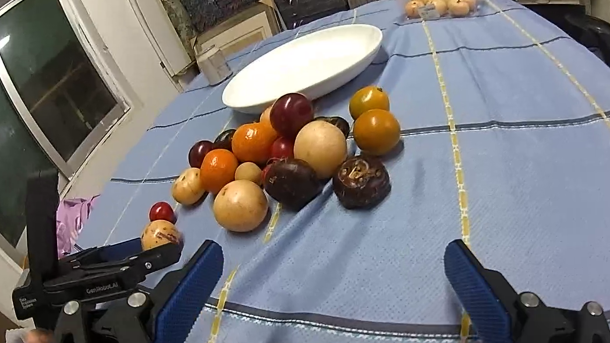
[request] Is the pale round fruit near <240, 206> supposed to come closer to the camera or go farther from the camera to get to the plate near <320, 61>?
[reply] farther
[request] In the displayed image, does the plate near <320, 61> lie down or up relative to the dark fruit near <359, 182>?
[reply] up
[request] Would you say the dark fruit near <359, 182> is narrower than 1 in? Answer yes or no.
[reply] no
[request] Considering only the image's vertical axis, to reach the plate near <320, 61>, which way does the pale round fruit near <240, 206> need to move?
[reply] up
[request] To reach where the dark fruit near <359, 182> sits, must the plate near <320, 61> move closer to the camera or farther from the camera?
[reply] closer
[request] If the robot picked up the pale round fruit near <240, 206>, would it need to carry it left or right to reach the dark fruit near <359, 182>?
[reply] right
